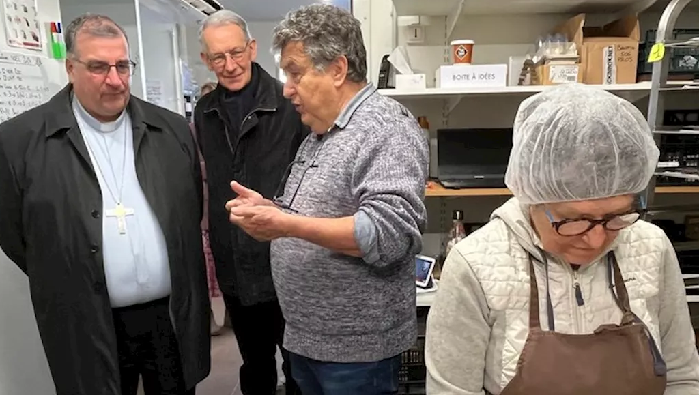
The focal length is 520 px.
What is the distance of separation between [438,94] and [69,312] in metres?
1.46

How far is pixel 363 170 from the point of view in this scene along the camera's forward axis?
1.19 metres

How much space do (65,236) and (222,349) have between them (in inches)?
78.4

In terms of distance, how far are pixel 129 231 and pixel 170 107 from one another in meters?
3.94

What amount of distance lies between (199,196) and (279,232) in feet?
2.30

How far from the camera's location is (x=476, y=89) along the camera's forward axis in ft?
6.40

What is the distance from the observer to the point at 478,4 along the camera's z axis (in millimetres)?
2049

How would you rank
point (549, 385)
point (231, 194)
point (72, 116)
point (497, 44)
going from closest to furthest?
point (549, 385), point (72, 116), point (231, 194), point (497, 44)

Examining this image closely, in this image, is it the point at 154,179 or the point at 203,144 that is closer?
the point at 154,179

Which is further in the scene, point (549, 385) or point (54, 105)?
point (54, 105)

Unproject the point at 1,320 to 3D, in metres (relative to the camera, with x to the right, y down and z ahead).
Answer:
(-1.19, 0.42, 1.79)

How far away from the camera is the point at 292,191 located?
134 centimetres

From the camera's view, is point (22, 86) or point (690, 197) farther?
point (690, 197)

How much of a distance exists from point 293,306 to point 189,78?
18.3 feet

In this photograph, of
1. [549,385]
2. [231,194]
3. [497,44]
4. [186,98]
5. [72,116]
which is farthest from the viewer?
[186,98]

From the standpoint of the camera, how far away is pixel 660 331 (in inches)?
38.6

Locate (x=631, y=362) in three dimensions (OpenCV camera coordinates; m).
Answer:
(0.50, 0.29, 0.90)

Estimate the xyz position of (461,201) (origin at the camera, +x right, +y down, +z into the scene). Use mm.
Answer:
(523, 19, 2401)

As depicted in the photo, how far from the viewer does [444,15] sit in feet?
7.44

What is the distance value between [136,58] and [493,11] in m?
2.45

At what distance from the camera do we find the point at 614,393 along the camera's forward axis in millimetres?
901

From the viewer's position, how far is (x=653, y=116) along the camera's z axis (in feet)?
5.48

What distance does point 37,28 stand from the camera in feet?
6.56
